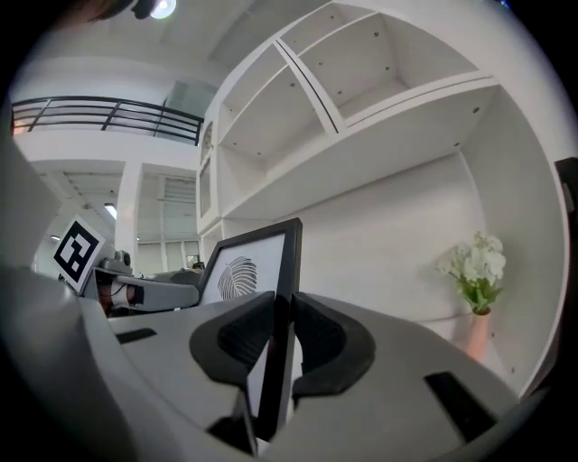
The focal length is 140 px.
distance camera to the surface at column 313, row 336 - 0.077 meters
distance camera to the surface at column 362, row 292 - 0.372 meters
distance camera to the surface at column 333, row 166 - 0.248 meters
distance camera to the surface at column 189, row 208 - 3.050 meters
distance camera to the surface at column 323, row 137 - 0.446 meters
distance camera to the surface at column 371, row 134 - 0.163 meters
